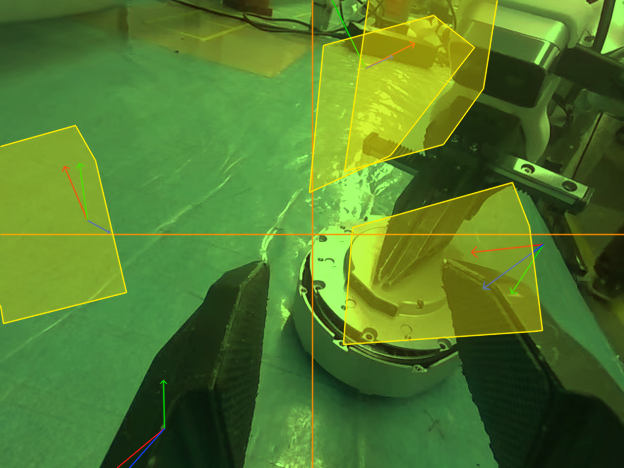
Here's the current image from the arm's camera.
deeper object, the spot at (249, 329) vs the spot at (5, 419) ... the spot at (5, 419)
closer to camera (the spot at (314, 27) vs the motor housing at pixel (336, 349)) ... the motor housing at pixel (336, 349)
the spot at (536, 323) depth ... 0.071 m
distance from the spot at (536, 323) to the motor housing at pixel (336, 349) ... 0.112 m
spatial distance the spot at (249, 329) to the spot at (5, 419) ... 0.135 m
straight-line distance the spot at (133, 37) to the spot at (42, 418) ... 0.617 m
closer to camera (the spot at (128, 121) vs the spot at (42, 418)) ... the spot at (42, 418)
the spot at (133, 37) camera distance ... 0.595 m
